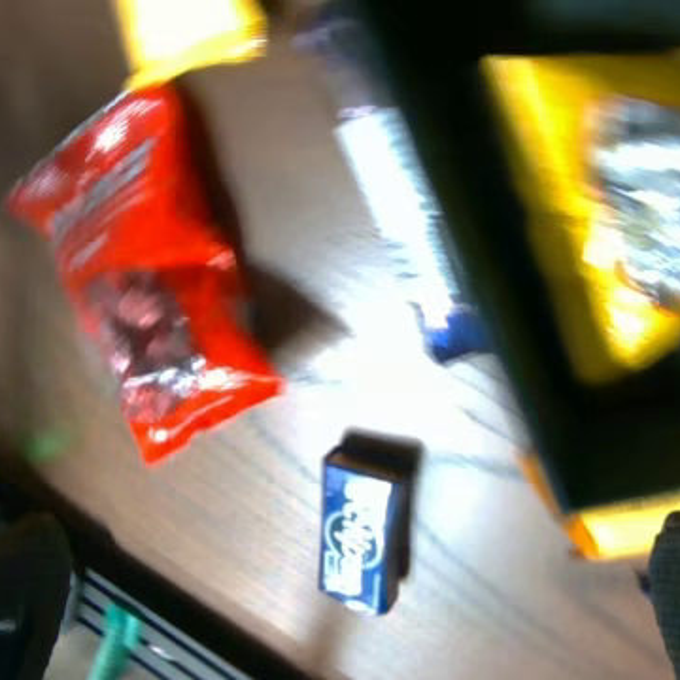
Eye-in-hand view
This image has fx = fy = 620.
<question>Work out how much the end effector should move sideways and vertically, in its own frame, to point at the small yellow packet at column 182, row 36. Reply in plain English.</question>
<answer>In the gripper's frame, pointing the fingers straight at the small yellow packet at column 182, row 36 calls for a shift of 67 mm left and 79 mm up.</answer>
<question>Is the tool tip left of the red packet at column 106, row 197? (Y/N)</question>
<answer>N</answer>
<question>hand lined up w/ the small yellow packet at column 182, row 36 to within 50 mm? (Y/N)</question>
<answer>N</answer>
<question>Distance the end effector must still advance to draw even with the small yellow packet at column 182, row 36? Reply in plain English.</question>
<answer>In the gripper's forward direction, the gap from the tips to the small yellow packet at column 182, row 36 measures 192 mm.</answer>
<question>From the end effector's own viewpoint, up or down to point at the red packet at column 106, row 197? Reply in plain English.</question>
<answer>In the gripper's camera frame, the direction toward the red packet at column 106, row 197 is up.</answer>
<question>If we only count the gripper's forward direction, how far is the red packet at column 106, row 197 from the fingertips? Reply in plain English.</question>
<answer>The gripper's remaining advance to be level with the red packet at column 106, row 197 is 209 mm.</answer>
